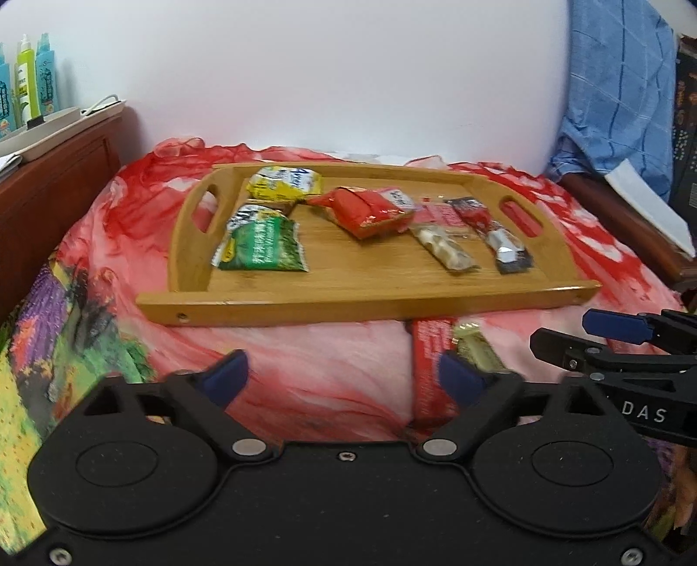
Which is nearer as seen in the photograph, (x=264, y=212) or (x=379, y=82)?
(x=264, y=212)

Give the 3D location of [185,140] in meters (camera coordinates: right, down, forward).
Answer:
(-0.316, -0.263, 0.547)

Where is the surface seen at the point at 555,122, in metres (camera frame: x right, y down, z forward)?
(0.514, -0.373, 0.612)

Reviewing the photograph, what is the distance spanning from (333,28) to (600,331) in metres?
0.607

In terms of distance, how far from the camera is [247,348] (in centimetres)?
19.6

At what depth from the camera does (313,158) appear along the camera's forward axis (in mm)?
509

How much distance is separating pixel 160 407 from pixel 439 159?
50.5 cm

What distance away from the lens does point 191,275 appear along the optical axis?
8.47 inches

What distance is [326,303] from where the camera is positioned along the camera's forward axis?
20.0 cm

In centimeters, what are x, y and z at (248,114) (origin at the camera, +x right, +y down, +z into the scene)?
(-18.9, -30.9, 55.5)

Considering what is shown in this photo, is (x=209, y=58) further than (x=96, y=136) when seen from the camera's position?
Yes

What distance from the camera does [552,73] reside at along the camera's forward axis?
53.3cm

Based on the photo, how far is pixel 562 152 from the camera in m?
0.608

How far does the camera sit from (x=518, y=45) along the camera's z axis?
497mm

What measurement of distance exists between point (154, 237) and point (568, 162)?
806mm

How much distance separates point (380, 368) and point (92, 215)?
40.9cm

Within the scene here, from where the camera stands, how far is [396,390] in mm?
184

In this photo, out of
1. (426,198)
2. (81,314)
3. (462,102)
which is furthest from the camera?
(462,102)

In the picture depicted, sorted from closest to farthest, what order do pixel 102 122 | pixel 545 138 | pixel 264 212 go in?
pixel 264 212 → pixel 102 122 → pixel 545 138

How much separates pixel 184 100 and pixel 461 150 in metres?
0.590

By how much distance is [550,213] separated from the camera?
15.22 inches
